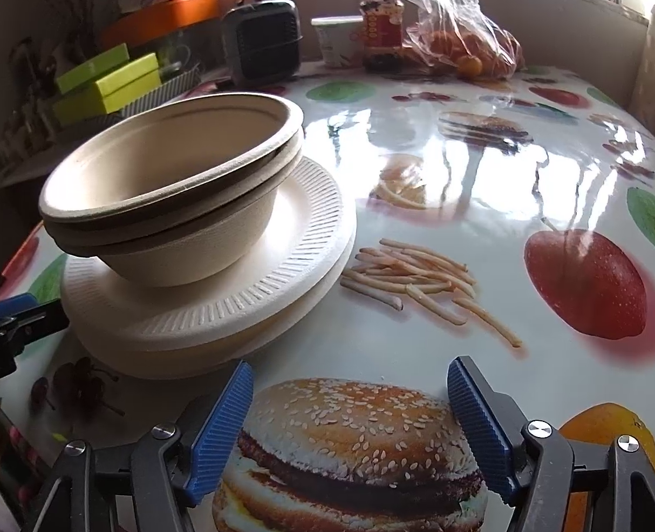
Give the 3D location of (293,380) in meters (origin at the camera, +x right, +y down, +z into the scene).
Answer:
(-0.014, 0.045, 0.127)

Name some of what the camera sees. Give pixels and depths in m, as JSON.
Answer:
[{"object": "small dark heater", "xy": [263, 44], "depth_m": 0.406}]

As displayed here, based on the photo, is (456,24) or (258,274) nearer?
(258,274)

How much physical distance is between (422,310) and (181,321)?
10.3 centimetres

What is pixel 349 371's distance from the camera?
0.418ft

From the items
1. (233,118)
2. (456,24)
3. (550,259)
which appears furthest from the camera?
(456,24)

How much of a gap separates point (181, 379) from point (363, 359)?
3.20 inches

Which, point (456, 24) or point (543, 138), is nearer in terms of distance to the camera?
point (543, 138)

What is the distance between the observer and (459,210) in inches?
7.44

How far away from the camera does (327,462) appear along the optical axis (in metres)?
0.10

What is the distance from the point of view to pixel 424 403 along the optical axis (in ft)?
0.37

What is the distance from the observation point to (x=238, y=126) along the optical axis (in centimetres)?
17.3

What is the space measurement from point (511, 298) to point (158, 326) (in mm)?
157

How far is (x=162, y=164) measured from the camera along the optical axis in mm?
179

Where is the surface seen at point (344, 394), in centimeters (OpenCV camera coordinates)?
(0.6, 4.9, 12.1)

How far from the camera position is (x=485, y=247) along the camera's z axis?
16.5 cm

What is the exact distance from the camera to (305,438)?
0.360 ft

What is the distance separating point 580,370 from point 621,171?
0.781 ft
